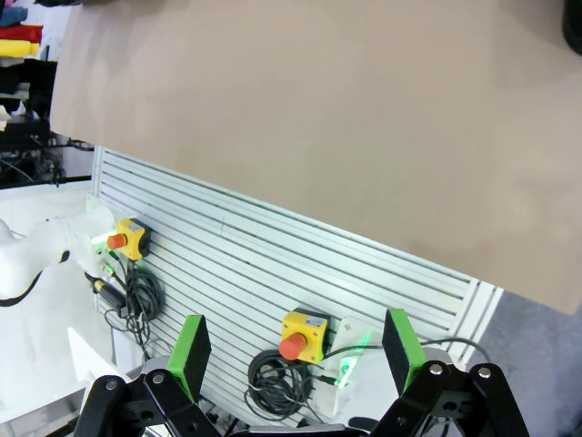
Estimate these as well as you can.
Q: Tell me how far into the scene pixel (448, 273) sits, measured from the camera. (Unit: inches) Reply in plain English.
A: Pixel (448, 273) lies at roughly 19 inches from the camera.
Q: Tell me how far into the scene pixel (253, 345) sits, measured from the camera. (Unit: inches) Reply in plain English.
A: Pixel (253, 345) lies at roughly 27 inches from the camera.
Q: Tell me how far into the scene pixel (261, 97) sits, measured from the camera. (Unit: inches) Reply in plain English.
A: Pixel (261, 97) lies at roughly 17 inches from the camera.
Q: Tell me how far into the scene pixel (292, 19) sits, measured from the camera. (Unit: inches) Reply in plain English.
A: Pixel (292, 19) lies at roughly 15 inches from the camera.
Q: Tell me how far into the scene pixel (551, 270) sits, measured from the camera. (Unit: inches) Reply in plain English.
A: Pixel (551, 270) lies at roughly 12 inches from the camera.
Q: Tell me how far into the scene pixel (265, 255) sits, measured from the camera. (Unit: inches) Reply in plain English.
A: Pixel (265, 255) lies at roughly 25 inches from the camera.
